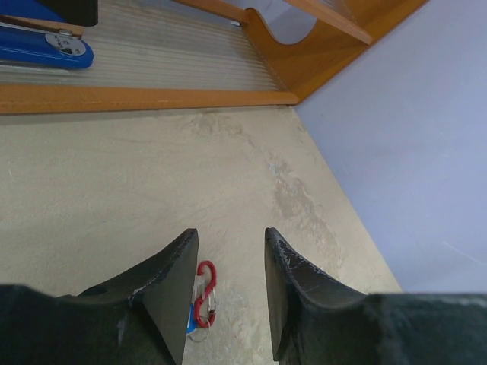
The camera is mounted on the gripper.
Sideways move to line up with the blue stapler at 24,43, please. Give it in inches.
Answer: left: 6.0
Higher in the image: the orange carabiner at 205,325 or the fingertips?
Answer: The fingertips
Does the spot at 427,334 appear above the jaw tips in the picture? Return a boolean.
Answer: False
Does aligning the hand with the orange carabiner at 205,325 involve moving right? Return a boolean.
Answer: False
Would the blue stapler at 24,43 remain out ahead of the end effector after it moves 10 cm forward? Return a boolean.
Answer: True
